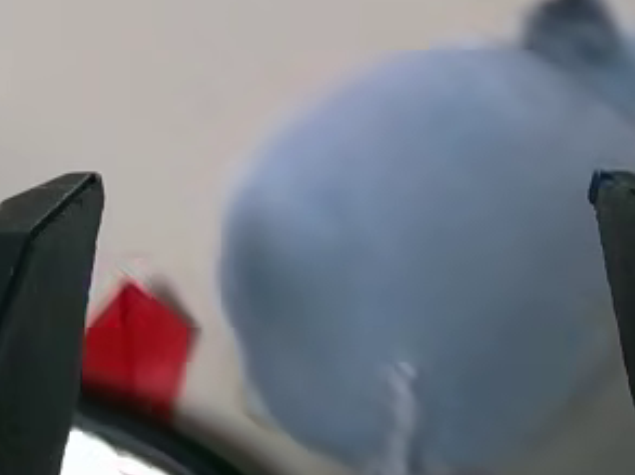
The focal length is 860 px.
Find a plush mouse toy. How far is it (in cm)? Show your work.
Pixel: (432, 265)
Edge pixels: (343, 85), (601, 372)
Span in pixels = √((601 - 343)² + (372 - 85)²) = 386 px
Real span ≈ 8.6 cm
Depth = focal length × real span / span in pixels = 860 × 8.6 / 386 = 19.2 cm
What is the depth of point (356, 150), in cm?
20.1
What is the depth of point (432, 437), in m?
0.178
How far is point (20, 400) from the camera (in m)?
0.087
